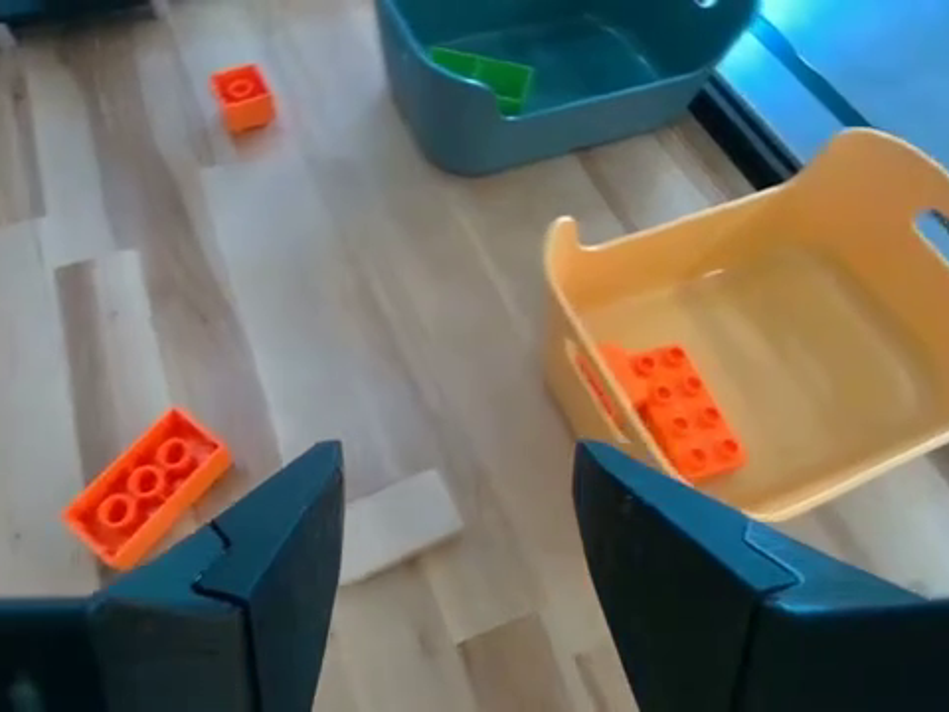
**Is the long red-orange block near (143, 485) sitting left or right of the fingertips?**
left

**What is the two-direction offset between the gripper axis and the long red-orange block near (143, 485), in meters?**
0.124 meters left, 0.092 meters down

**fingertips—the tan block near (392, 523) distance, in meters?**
0.173 meters

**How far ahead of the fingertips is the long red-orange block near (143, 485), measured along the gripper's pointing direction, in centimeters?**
14.2 centimeters

